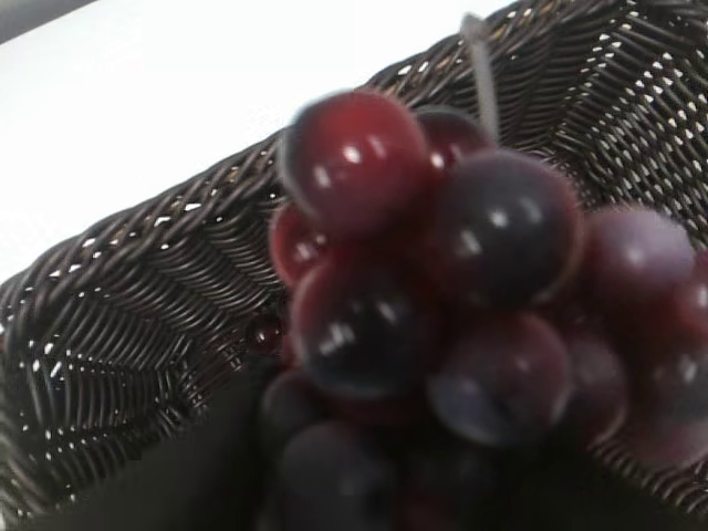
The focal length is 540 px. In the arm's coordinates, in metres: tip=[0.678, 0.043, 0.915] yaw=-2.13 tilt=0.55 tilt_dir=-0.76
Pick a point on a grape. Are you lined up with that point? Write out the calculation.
Grape: at (443, 288)
Going straight down, the gripper lands at: (364, 390)
Error right in the picture: about 0.008 m
Error up in the picture: about 0.019 m
Picture right, in the arm's axes = (cos(yaw), sin(yaw)) = (cos(-2.13), sin(-2.13)) = (-0.531, -0.848)
Picture up, in the arm's axes = (-sin(yaw), cos(yaw)) = (0.848, -0.531)
Move = error right * picture right + error up * picture up = 0.008 * (-0.531, -0.848) + 0.019 * (0.848, -0.531) = (0.012, -0.017) m
Target = tip + move = (0.678, 0.043) + (0.012, -0.017) = (0.690, 0.026) m
Length of the move = sqrt(0.012^2 + (-0.017)^2) = 0.021 m
Lined up (within 0.02 m)? 0.021 >= 0.02, so no
